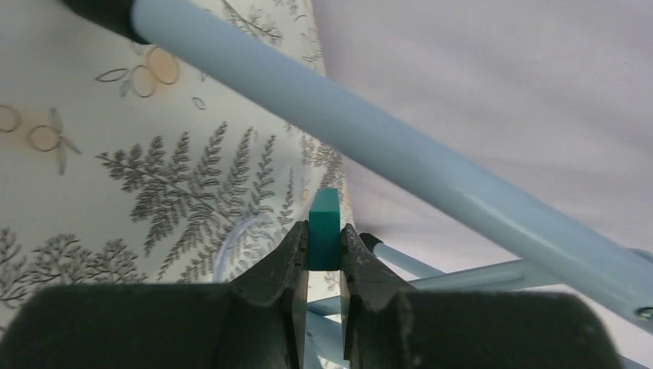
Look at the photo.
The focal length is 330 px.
is the camera less than 9 centimetres away from the spot at pixel (310,172)
Answer yes or no. No
Estimate, in the real 3D scene, the distance from the spot at pixel (576,167) to the spot at pixel (605,153). (Unit: centimetres) Around 1.6 centimetres
From the spot at pixel (550,253), how far is the spot at pixel (94,61)? (Unit: centimetres) Around 12.6 centimetres
How far do you reckon the spot at pixel (455,111) is from the spot at pixel (310,172)? (Unit: centimetres) Around 10.0 centimetres
ok so the spot at pixel (142,51) and the spot at pixel (455,111), which one is further away from the camera in this shot The spot at pixel (455,111)
What's the range from the camera to the spot at pixel (576,167)? (Unit: centimetres) Around 19.9 centimetres
